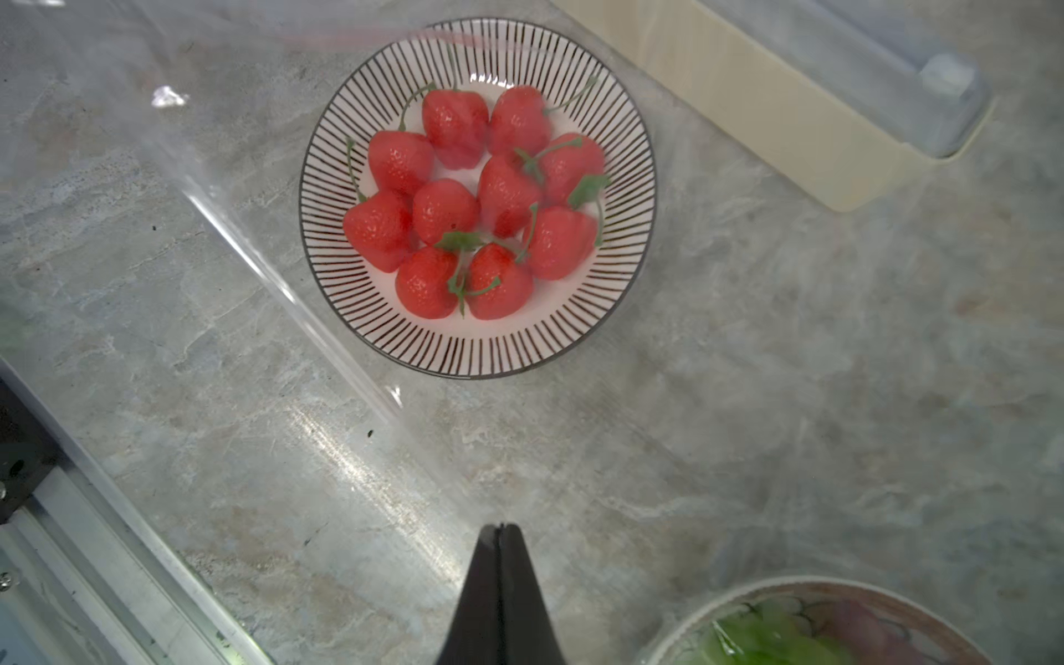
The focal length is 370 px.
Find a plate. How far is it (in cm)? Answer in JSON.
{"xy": [511, 54], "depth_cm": 24.0}
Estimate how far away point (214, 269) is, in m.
0.25
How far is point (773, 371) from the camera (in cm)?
23.2
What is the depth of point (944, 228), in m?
0.24
